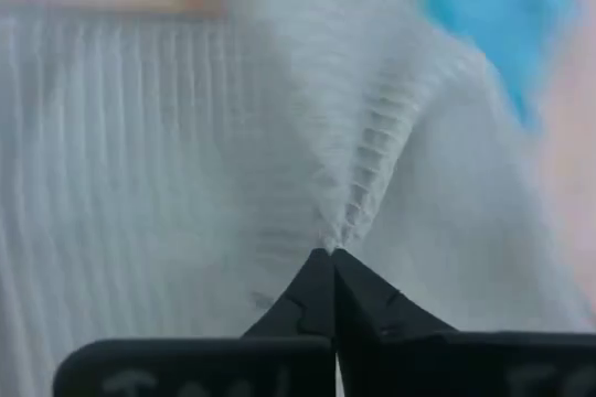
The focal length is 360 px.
[request] The grey towel at pixel (342,226): still ahead of the fingertips after they advance 0.1 meters in the direction they face?
[reply] No.
[request] In this wrist-cam shot, is the grey towel at pixel (342,226) on the left or the right side of the fingers?
[reply] Right.
